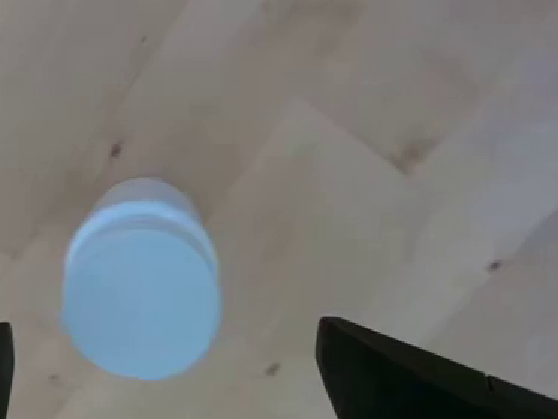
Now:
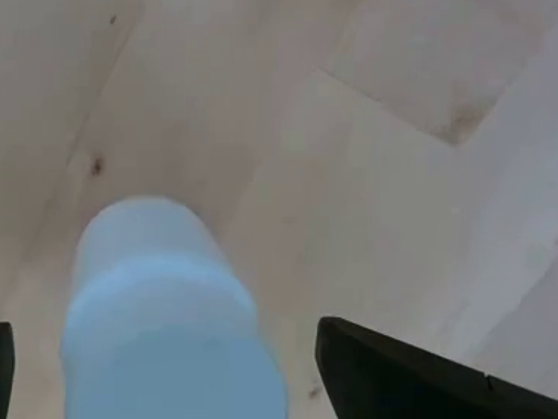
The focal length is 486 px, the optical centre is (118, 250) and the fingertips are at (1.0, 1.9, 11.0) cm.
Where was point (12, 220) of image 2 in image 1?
[41, 184]
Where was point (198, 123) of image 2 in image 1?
[201, 126]
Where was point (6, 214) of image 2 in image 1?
[37, 178]
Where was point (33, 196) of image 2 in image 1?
[62, 167]
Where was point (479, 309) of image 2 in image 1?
[417, 315]
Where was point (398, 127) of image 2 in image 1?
[360, 154]
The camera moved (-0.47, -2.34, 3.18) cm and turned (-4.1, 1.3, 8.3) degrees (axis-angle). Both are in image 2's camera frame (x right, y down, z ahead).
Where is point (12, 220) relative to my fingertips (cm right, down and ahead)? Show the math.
Same point in image 1: (41, 184)
Lens distortion: small
Without the rotation = (41, 184) rotated by (4.1, -1.3, -8.3) degrees = (17, 161)
Shift in y = 161 - 220 = -59 px
Pixels from centre = 161 - 250 = -89 px
Depth = (focal length * move down - pixels from centre * move ahead) / shift = (486 * (-2.34) - (-89) * 3.18) / (-59) = (-1137.24 - (-283.02)) / (-59) = -854.22 / (-59) = 14.5 cm
Right of the camera = (x - centre x) * depth / focal length = (12 - 118) * 14.5 / 486 = -3.2 cm
Down from the camera = (y - centre y) * depth / focal length = (220 - 250) * 14.5 / 486 = -0.9 cm
Offset = (right, down, depth) - fingertips = (-3.2, -0.9, 14.5) - (1.0, 1.9, 11.0) = (-4.2, -2.8, 3.5) cm
Between the fingers? no
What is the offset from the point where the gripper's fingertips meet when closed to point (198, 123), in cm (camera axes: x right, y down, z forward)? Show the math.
Same point in image 1: (201, 126)
Lens distortion: small
Without the rotation = (201, 126) rotated by (4.1, -1.3, -8.3) degrees = (170, 79)
Shift in y = 79 - 123 = -44 px
Pixels from centre = 79 - 250 = -171 px
Depth = (focal length * move down - pixels from centre * move ahead) / shift = (486 * (-2.34) - (-171) * 3.18) / (-44) = (-1137.24 - (-543.78)) / (-44) = -593.46 / (-44) = 13.5 cm
Right of the camera = (x - centre x) * depth / focal length = (198 - 118) * 13.5 / 486 = 2.2 cm
Down from the camera = (y - centre y) * depth / focal length = (123 - 250) * 13.5 / 486 = -3.5 cm
Offset = (right, down, depth) - fingertips = (2.2, -3.5, 13.5) - (1.0, 1.9, 11.0) = (1.2, -5.4, 2.5) cm
Between the fingers? no
